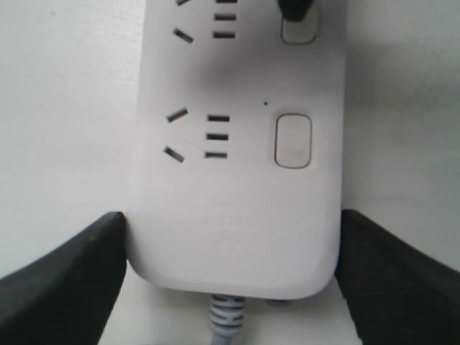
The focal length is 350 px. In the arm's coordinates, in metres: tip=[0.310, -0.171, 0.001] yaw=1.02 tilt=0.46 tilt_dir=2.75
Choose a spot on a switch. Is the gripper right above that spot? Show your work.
Switch: at (292, 150)
Spot straight below the gripper: (233, 251)
Offset right in the image ≈ 0.020 m
Offset up in the image ≈ 0.033 m
Image right, in the arm's axes = (cos(yaw), sin(yaw)) = (cos(1.02), sin(1.02)) = (0.523, 0.852)
Image up, in the arm's axes = (-sin(yaw), cos(yaw)) = (-0.852, 0.523)
Move = offset right × image right + offset up × image up = 0.020 × (0.523, 0.852) + 0.033 × (-0.852, 0.523) = (-0.018, 0.034) m
Goal = tip + move = (0.310, -0.171) + (-0.018, 0.034) = (0.292, -0.137) m
Length of the move = √((-0.018)² + 0.034²) = 0.038 m
Lined up (within 0.02 m)? 0.038 ≥ 0.02, so no
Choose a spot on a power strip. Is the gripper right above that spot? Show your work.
Power strip: at (233, 210)
Spot straight below the gripper: (233, 251)
Offset right in the image ≈ 0.002 m
Offset up in the image ≈ 0.014 m
Image right, in the arm's axes = (cos(yaw), sin(yaw)) = (cos(1.02), sin(1.02)) = (0.523, 0.852)
Image up, in the arm's axes = (-sin(yaw), cos(yaw)) = (-0.852, 0.523)
Move = offset right × image right + offset up × image up = 0.002 × (0.523, 0.852) + 0.014 × (-0.852, 0.523) = (-0.011, 0.009) m
Goal = tip + move = (0.310, -0.171) + (-0.011, 0.009) = (0.299, -0.162) m
Length of the move = √((-0.011)² + 0.009²) = 0.014 m
Lined up (within 0.02 m)? 0.014 < 0.02, so yes
